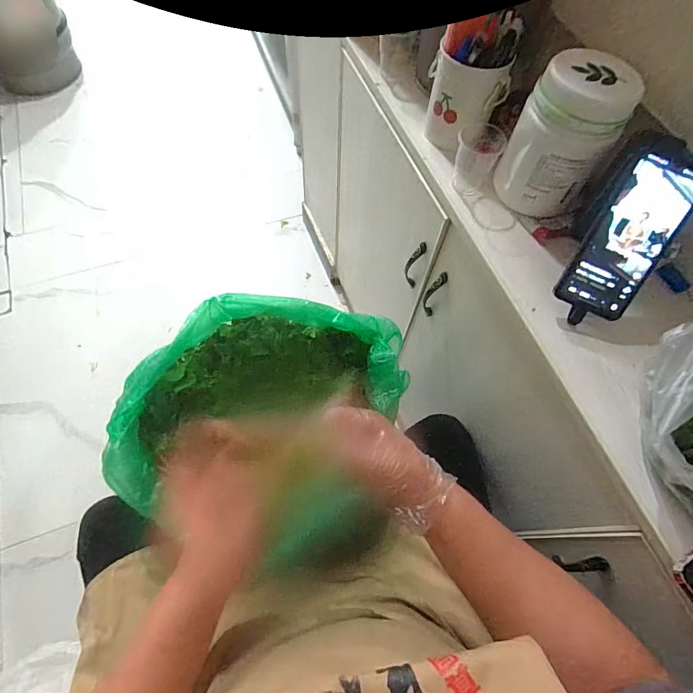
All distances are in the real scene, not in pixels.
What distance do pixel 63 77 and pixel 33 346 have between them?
1.15 meters

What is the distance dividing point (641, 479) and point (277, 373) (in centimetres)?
46.3

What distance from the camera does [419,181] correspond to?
0.61 m

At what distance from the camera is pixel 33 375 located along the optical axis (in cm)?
120.3

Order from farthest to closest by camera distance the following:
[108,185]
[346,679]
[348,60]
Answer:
[108,185] → [348,60] → [346,679]

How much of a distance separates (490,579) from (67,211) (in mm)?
1732

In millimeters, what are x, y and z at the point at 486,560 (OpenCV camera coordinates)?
(126, 193, 375)

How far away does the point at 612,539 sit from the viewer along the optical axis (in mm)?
449

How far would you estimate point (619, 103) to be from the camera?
1.373 feet

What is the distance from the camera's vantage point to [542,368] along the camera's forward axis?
18.71 inches

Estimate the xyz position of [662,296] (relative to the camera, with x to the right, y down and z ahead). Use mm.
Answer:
(380, -60, 500)

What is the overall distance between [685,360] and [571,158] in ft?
0.81

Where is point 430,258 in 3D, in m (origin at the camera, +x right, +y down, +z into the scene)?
(0.132, -0.138, 0.656)

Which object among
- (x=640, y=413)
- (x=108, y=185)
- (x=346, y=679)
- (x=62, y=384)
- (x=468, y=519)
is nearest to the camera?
(x=346, y=679)

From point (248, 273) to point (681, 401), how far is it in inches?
50.22

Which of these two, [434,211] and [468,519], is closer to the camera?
[468,519]

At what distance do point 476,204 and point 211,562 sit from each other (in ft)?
1.68

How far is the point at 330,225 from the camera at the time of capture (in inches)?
47.46

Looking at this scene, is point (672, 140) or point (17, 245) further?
point (17, 245)

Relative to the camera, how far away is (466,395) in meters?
0.70

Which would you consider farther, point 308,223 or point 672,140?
point 308,223

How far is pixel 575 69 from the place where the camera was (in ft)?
1.40

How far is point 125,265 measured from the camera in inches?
54.95
